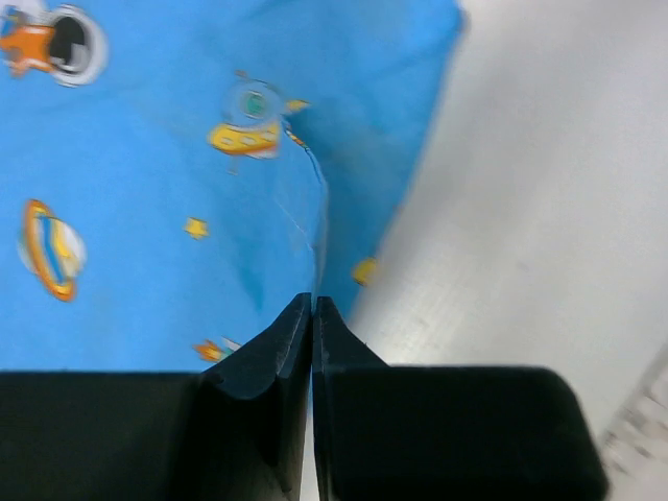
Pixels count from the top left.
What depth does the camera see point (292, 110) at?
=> 21.3 cm.
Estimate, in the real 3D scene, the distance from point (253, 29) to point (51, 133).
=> 12.4 cm.
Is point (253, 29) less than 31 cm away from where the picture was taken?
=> Yes.
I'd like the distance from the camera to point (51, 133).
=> 22.1 cm.
